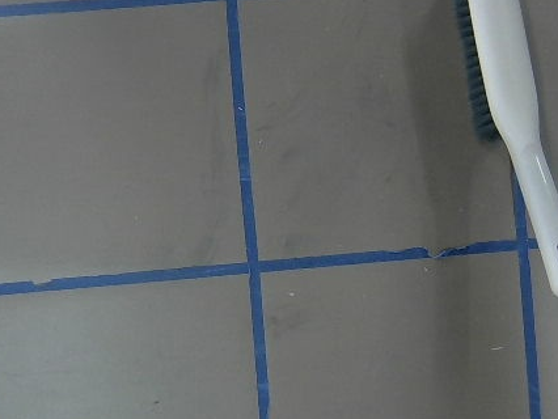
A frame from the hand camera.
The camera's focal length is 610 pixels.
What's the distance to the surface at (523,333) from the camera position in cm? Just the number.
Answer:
54.8
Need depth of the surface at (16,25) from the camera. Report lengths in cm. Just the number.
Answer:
51.5
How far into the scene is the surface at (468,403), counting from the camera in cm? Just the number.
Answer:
54.2
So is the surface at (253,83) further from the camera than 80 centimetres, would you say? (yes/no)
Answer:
no
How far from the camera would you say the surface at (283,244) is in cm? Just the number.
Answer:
53.1
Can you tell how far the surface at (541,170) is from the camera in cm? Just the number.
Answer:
49.1
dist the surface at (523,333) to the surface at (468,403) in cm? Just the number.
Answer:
8.0
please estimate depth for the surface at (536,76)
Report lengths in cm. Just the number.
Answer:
55.2
